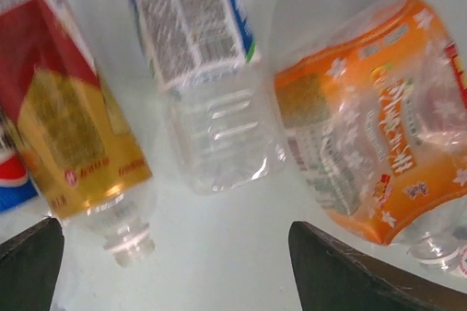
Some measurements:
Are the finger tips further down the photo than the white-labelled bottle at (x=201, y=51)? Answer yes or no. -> Yes.
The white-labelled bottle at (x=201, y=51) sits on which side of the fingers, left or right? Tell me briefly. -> With respect to the fingers, the white-labelled bottle at (x=201, y=51) is located on the right.
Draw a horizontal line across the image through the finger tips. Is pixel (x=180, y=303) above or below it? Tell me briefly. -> Pixel (x=180, y=303) appears below the finger tips in the image.
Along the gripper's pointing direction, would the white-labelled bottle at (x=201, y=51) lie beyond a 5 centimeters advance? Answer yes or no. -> Yes.
